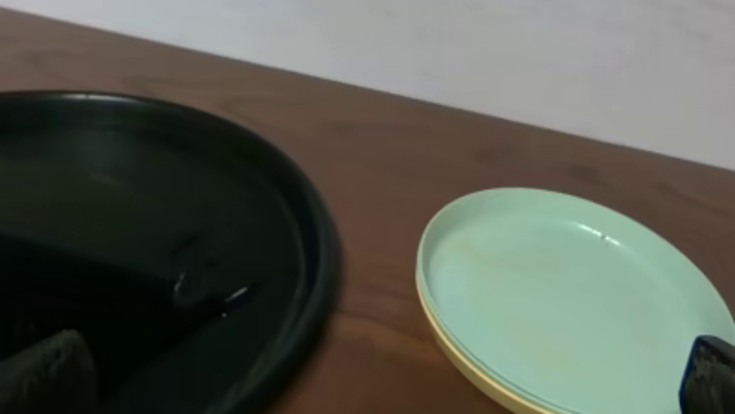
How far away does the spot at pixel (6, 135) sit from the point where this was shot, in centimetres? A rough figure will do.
44cm
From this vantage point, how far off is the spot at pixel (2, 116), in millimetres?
449mm
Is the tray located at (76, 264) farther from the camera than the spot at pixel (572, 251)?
No
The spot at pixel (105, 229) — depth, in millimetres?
373mm
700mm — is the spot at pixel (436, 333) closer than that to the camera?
Yes
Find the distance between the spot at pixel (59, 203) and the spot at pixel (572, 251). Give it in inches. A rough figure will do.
13in
